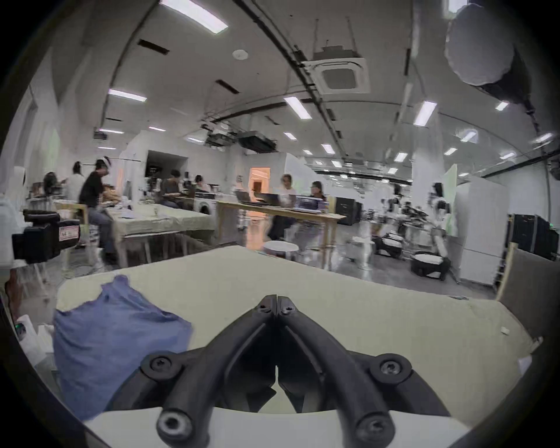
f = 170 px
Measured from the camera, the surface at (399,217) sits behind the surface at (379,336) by 236.9 centimetres.
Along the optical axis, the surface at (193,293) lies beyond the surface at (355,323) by 7.8 centimetres.
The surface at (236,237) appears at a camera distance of 275.4 centimetres.
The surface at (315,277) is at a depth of 84.8 centimetres.
